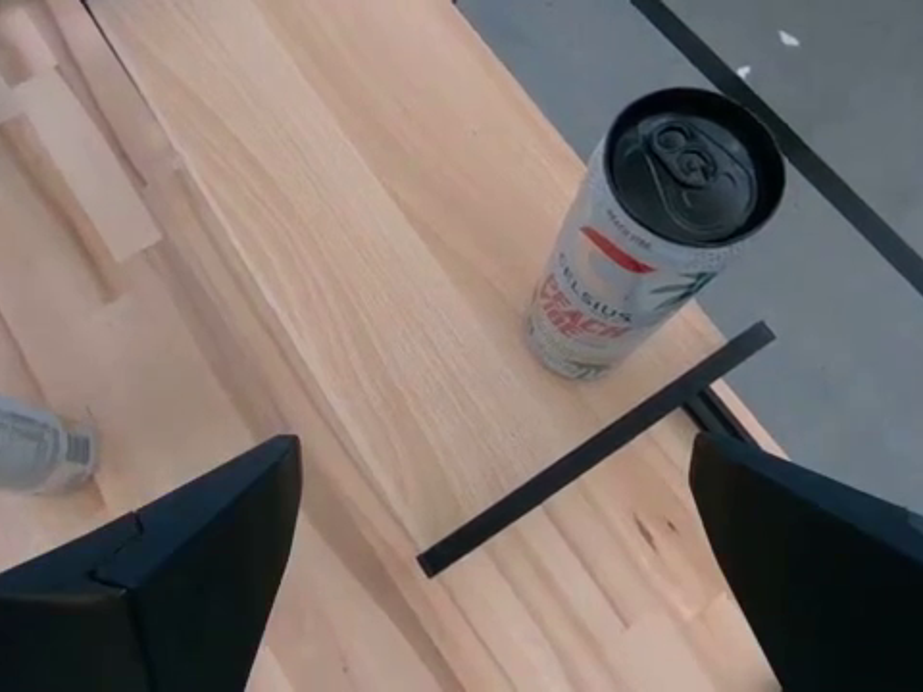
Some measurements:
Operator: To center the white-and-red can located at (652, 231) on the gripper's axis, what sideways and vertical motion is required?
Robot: 4.9 cm to the right, 2.5 cm up
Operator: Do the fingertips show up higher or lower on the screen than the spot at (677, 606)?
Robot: higher
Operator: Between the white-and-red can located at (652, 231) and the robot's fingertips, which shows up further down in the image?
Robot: the robot's fingertips
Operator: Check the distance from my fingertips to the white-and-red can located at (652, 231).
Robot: 10.0 cm
